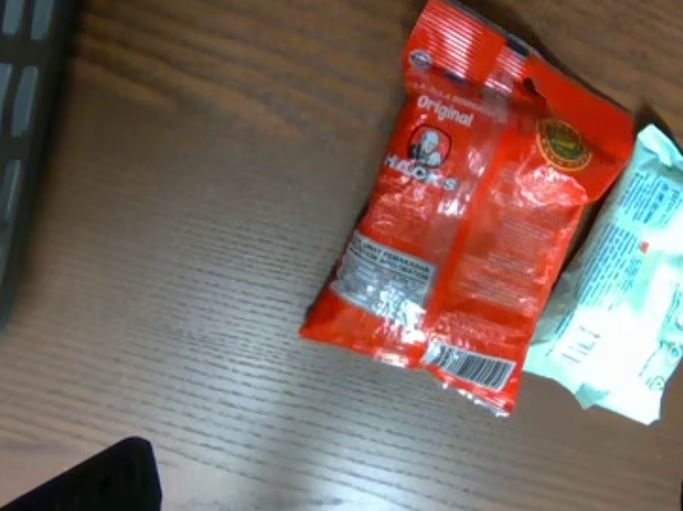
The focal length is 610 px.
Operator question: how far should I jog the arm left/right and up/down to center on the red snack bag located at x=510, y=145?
right 1.6 inches, up 0.0 inches
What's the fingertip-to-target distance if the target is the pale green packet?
9.0 inches
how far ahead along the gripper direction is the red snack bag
7.2 inches
